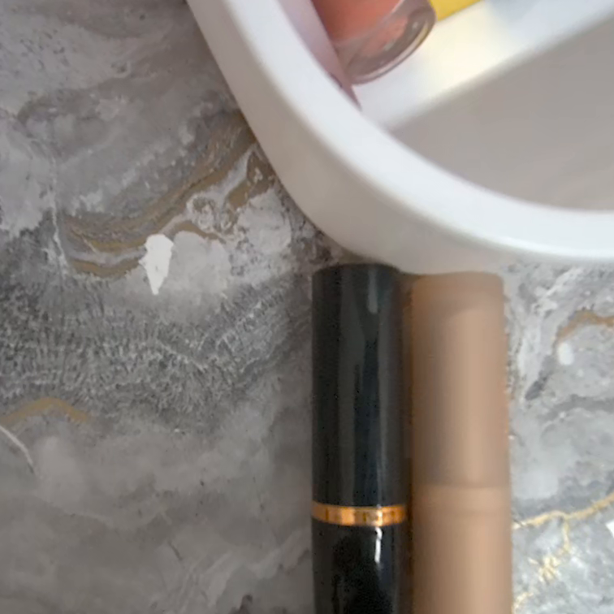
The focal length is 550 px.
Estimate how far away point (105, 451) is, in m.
0.122
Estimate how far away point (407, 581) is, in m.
0.112
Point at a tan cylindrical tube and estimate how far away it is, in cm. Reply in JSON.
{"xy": [463, 559], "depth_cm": 10.9}
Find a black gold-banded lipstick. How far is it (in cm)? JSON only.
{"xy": [360, 393], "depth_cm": 11.1}
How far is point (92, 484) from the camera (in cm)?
12.1
